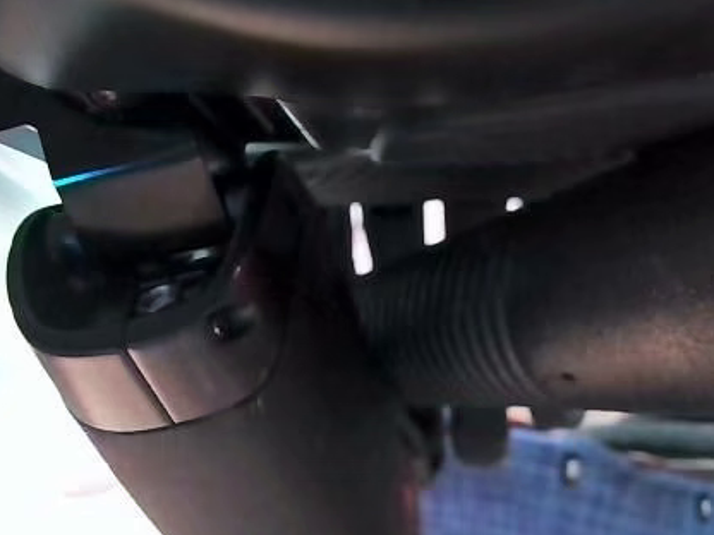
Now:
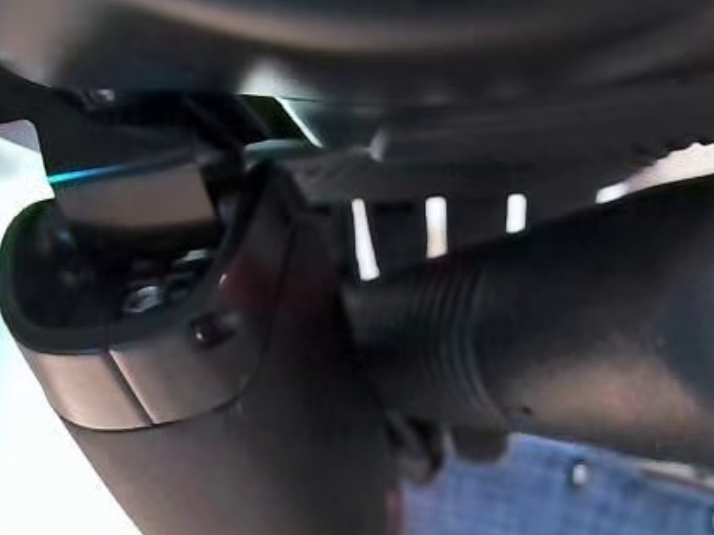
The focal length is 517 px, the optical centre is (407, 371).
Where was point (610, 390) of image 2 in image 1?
moved
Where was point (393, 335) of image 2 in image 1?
moved
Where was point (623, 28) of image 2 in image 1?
on the gripper
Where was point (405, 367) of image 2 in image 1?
moved
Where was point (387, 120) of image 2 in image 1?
on the gripper
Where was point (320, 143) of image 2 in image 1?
on the gripper
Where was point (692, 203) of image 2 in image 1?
on the gripper
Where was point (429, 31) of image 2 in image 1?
on the gripper
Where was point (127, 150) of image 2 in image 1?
on the gripper
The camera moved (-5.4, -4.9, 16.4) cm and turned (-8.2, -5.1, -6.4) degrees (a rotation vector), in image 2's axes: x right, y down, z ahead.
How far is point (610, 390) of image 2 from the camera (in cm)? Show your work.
In image 1: it moved, so can't triangulate
Depth by eye ≈ 6.1 cm
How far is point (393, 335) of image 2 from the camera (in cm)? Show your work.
In image 1: it moved, so can't triangulate
Depth by eye ≈ 7.8 cm
